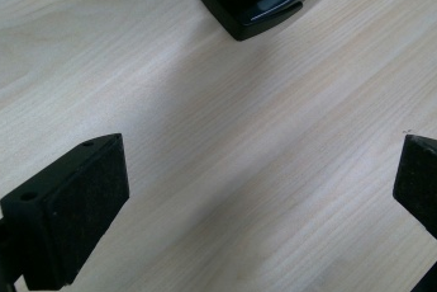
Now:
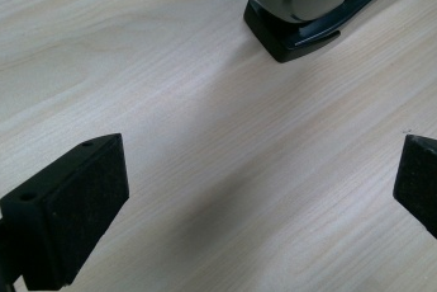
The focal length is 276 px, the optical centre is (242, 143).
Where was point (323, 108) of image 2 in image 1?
[287, 86]
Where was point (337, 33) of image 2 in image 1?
[299, 5]
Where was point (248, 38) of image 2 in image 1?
[204, 16]
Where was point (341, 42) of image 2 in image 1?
[304, 14]
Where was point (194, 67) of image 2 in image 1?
[146, 52]
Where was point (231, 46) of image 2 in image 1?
[185, 26]
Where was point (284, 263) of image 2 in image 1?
[250, 249]
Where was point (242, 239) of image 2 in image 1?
[205, 227]
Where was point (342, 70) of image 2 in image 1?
[306, 44]
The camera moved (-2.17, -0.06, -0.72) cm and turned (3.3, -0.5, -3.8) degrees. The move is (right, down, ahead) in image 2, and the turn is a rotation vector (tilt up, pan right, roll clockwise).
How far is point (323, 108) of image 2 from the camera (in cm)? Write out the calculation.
Same point in image 1: (287, 86)
Lens distortion: small
Corrected for the turn = (287, 86) rotated by (-3.3, 0.5, 3.8) degrees = (292, 105)
Parallax in x = 292 - 323 = -31 px
Pixels from centre = 292 - 242 = 50 px
Depth = (focal length × move right - pixels from centre × move ahead) / parallax = (276 × (-2.17) - 50 × (-0.72)) / (-31) = (-598.92 - (-36)) / (-31) = -562.92 / (-31) = 18.2 cm
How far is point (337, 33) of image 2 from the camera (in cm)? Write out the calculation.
Same point in image 1: (299, 5)
Lens distortion: small
Corrected for the turn = (299, 5) rotated by (-3.3, 0.5, 3.8) degrees = (308, 28)
Parallax in x = 308 - 337 = -29 px
Pixels from centre = 308 - 242 = 66 px
Depth = (focal length × move right - pixels from centre × move ahead) / parallax = (276 × (-2.17) - 66 × (-0.72)) / (-29) = (-598.92 - (-47.52)) / (-29) = -551.4 / (-29) = 19.0 cm
